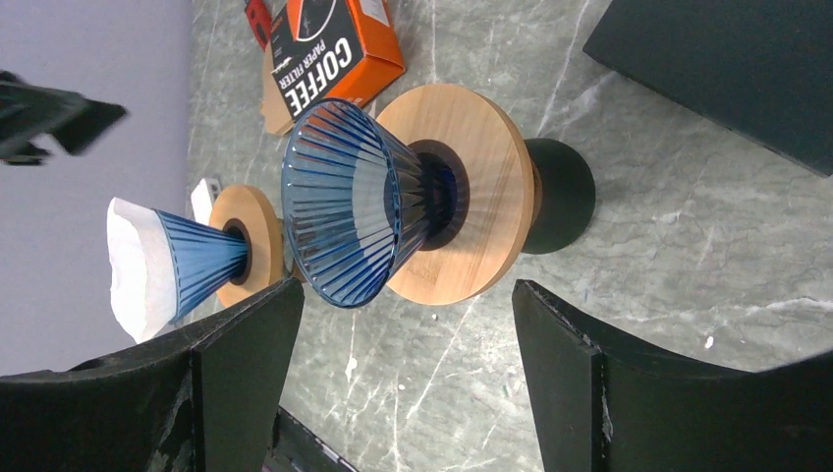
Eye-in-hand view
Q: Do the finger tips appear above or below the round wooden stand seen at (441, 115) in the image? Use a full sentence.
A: The finger tips appear below the round wooden stand seen at (441, 115) in the image.
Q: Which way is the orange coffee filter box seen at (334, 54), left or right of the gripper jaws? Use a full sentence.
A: To line up with the orange coffee filter box, the gripper must shift left.
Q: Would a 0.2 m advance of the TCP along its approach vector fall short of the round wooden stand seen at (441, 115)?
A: No
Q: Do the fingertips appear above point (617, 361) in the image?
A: Yes.
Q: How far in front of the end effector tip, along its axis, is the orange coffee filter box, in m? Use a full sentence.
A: Counting only the direction the gripper points, the orange coffee filter box is ahead of the jaw tips by 0.322 m.
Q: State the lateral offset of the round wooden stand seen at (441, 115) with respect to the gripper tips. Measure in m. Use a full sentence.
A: To be in line with the round wooden stand seen at (441, 115), the fingertips should slide 0.014 m right.
